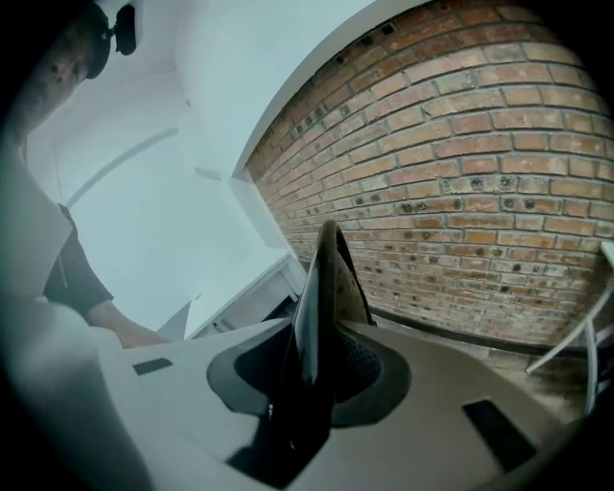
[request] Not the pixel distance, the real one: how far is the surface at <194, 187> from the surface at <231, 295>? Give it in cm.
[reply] 86.9
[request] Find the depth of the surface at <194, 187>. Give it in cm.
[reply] 87.4
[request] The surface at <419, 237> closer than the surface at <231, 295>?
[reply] yes
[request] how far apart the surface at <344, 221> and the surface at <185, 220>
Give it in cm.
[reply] 111.6
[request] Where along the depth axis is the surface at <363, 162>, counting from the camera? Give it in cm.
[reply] 46.5
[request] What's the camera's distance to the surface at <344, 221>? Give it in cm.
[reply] 69.8
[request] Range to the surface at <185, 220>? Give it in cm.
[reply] 86.7
